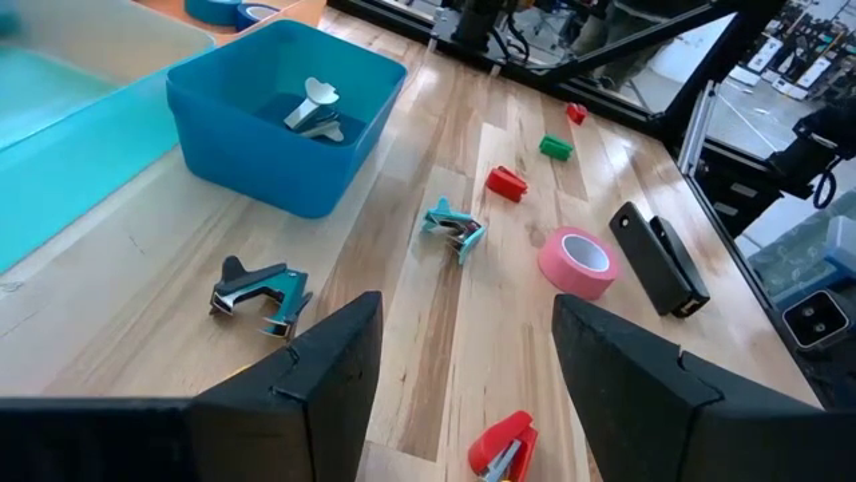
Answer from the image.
toward the red stapler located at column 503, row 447, the camera-relative depth direction for the pink tape: closer
In this shot, the vertical image direction of the pink tape with respect to the red stapler is up.
